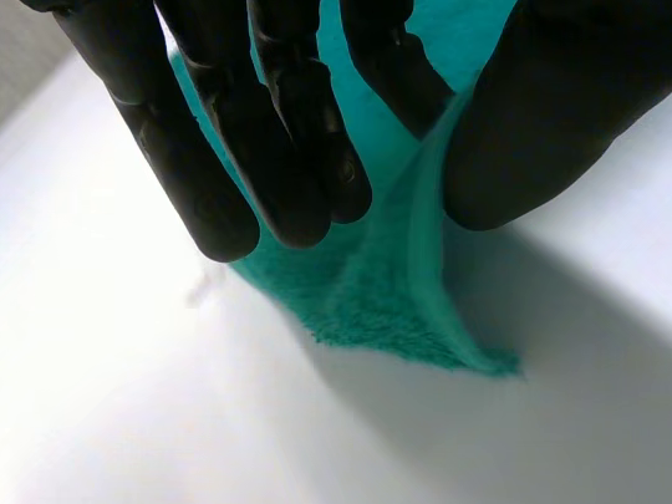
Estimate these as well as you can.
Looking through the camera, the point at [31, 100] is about 65 cm away.
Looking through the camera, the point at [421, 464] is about 18 cm away.
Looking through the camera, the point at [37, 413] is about 30 cm away.
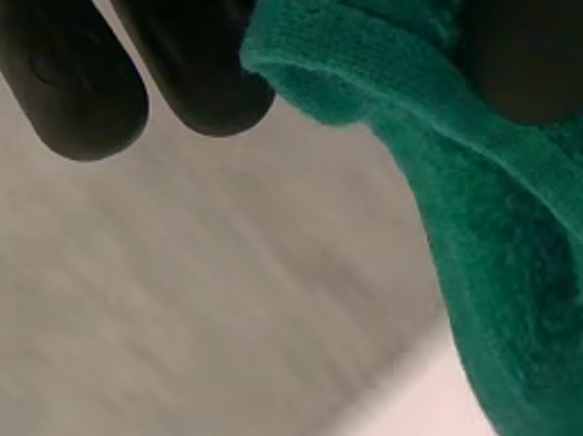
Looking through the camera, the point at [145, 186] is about 65 cm away.
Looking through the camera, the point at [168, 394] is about 65 cm away.
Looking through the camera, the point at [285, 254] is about 68 cm away.
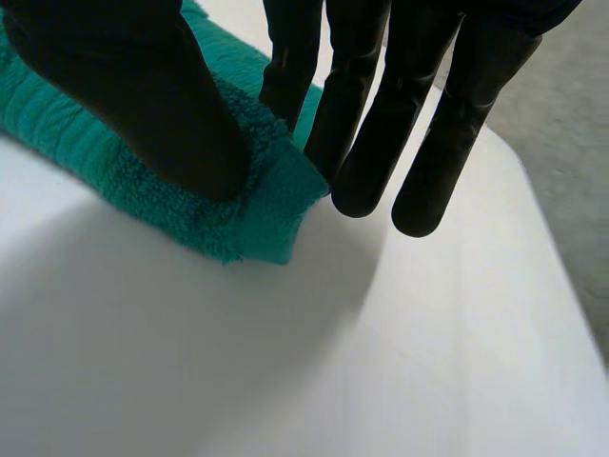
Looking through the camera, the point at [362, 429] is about 16 cm away.
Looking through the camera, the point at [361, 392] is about 17 cm away.
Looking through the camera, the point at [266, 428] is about 14 cm away.
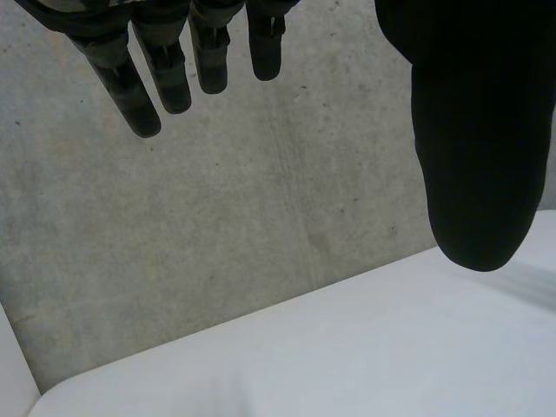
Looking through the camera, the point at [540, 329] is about 45 cm away.
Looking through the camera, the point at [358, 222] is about 76 cm away.
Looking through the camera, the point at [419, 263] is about 75 cm away.
